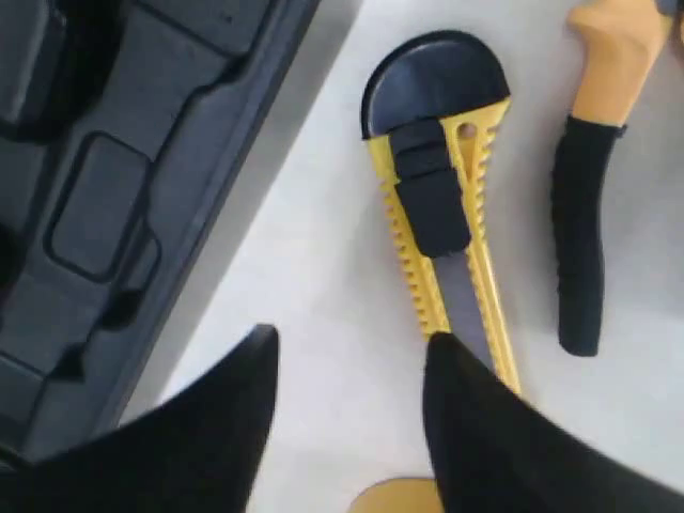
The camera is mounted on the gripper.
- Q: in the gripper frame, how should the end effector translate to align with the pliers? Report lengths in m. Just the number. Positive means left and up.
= [-0.060, +0.032]
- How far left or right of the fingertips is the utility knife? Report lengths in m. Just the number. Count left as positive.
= -0.026
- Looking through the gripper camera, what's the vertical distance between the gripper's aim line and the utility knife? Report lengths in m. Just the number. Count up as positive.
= +0.031
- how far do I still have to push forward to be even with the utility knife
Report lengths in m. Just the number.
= 0.028
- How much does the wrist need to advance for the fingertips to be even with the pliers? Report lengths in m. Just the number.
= 0.026
